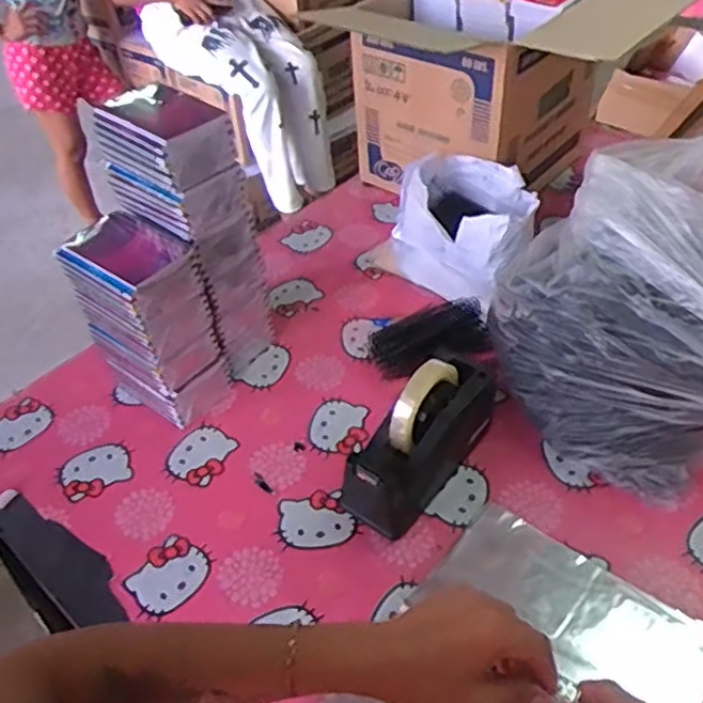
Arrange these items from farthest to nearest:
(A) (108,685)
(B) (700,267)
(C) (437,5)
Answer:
1. (C) (437,5)
2. (B) (700,267)
3. (A) (108,685)

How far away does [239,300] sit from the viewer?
35.21 inches

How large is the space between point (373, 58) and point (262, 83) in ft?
3.643

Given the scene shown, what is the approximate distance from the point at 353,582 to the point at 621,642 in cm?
26.4

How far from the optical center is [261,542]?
29.89 inches

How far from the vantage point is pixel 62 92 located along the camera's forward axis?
97.35 inches

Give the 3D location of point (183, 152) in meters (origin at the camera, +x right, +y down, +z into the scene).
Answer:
(-0.176, -0.208, 0.721)

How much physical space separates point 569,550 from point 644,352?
8.70 inches

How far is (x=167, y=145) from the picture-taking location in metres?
0.704

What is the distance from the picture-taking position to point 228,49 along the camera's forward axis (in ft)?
6.803

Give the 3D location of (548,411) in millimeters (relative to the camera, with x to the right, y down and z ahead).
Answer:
(220, 67, 772)

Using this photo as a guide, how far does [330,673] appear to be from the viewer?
45.0cm

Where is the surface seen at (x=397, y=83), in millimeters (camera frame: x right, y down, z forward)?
(75, -429, 1108)

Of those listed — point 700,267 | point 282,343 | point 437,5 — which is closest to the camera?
point 700,267

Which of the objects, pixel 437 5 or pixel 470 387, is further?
pixel 437 5

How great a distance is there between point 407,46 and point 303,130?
127.6 cm

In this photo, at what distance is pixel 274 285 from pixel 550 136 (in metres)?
0.535

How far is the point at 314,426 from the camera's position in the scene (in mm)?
864

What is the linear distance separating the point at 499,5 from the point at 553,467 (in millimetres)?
756

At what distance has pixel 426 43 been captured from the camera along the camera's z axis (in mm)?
1047

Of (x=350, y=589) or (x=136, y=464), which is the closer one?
(x=350, y=589)

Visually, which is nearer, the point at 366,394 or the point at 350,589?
the point at 350,589

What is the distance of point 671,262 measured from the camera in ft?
2.202
